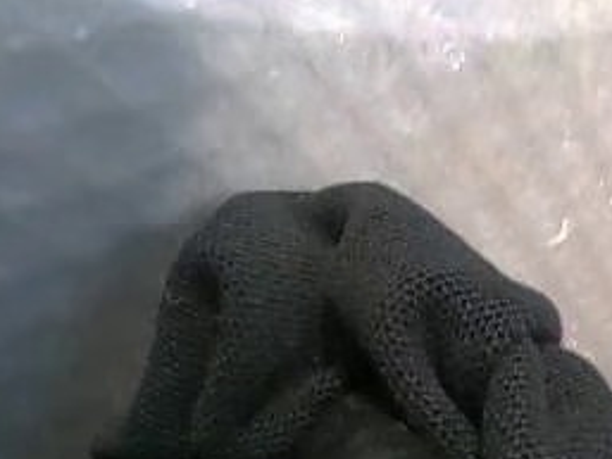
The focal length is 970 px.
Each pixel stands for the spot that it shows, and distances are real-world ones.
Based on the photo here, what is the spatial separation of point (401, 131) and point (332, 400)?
4.2 centimetres

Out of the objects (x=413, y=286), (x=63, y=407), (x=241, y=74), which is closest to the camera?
(x=413, y=286)

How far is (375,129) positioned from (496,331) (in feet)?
0.146

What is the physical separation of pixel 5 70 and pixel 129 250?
2.8 cm

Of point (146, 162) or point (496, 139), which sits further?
point (496, 139)

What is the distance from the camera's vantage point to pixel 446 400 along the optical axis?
0.254 feet

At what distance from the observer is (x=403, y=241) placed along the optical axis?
0.288ft

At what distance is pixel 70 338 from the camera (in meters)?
0.118

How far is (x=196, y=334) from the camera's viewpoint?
98 millimetres

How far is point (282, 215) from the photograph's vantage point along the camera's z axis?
9.6 cm

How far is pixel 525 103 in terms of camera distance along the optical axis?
12.8 centimetres

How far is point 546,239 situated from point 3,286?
0.084 metres

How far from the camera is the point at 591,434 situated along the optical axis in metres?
0.071

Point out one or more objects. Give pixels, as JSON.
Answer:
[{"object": "bunched black mesh garment", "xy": [358, 327]}]

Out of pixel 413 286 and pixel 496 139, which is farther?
pixel 496 139

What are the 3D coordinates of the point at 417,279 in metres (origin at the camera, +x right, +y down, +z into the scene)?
(0.010, 0.004, 0.083)

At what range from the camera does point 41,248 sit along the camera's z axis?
0.107m

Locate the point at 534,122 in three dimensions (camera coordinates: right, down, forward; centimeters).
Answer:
(3.1, -1.4, 13.1)
